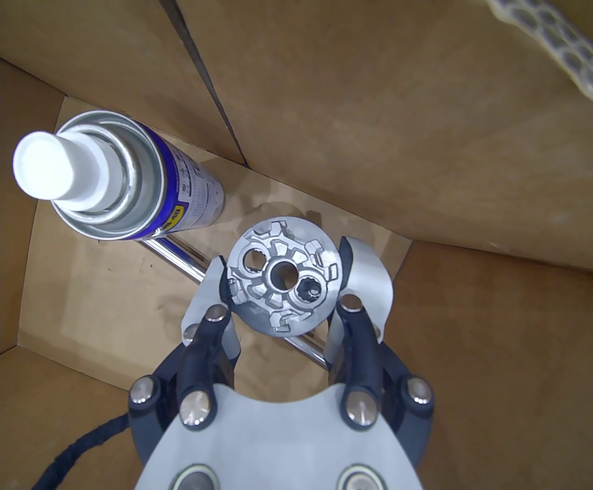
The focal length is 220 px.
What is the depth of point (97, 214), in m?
0.071
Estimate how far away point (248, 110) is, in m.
0.073
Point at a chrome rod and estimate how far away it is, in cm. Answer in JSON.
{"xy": [186, 259], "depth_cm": 16.5}
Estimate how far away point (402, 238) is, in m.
0.186
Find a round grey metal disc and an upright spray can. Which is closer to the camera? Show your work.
Round grey metal disc: at (277, 302), depth ≈ 10.2 cm
Upright spray can: at (138, 186), depth ≈ 7.2 cm
Comparison: 7.2 < 10.2
Answer: upright spray can
